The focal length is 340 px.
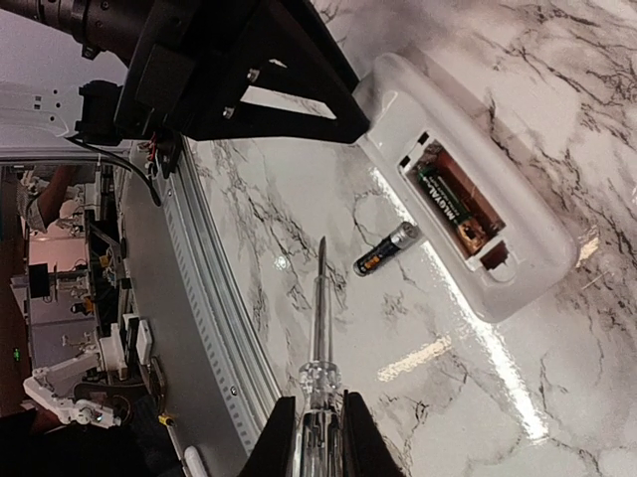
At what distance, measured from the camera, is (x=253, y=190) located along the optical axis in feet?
0.914

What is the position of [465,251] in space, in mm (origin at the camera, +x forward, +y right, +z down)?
(123, 59, 6)

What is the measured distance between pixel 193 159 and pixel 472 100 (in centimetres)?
32.9

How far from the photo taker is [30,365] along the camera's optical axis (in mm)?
2278

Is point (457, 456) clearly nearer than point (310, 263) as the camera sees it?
Yes

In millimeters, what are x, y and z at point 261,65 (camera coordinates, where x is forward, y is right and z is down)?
(111, -17, -61)

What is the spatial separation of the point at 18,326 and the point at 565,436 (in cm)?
386.3

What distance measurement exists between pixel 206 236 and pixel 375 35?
267 mm

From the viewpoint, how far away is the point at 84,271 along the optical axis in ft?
8.824

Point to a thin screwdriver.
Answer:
(318, 329)

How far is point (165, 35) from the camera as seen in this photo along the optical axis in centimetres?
8.5

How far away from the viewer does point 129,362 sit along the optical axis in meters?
0.842

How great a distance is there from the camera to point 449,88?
142 mm

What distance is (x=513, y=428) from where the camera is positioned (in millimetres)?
120

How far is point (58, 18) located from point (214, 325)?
319 millimetres

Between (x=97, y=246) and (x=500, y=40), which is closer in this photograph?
(x=500, y=40)

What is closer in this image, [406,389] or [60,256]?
[406,389]

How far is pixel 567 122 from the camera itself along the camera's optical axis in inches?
4.02
